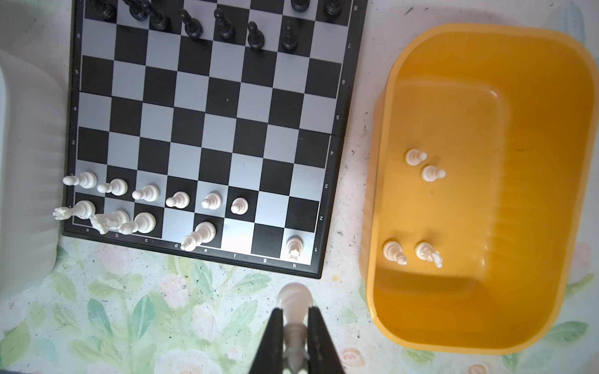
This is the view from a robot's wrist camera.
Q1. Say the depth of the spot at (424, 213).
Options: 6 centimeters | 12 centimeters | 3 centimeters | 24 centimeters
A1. 24 centimeters

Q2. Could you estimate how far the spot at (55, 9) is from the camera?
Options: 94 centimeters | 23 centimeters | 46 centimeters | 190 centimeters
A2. 23 centimeters

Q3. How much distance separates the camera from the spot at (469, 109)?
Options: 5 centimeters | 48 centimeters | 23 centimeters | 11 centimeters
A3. 23 centimeters

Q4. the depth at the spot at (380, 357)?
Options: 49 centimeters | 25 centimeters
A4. 25 centimeters

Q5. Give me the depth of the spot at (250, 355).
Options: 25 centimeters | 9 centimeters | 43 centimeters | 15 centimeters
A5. 25 centimeters

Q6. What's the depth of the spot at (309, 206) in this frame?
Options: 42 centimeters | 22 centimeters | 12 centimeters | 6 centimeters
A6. 22 centimeters

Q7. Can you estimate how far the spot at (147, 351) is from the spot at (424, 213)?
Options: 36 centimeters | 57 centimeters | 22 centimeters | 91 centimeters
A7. 36 centimeters

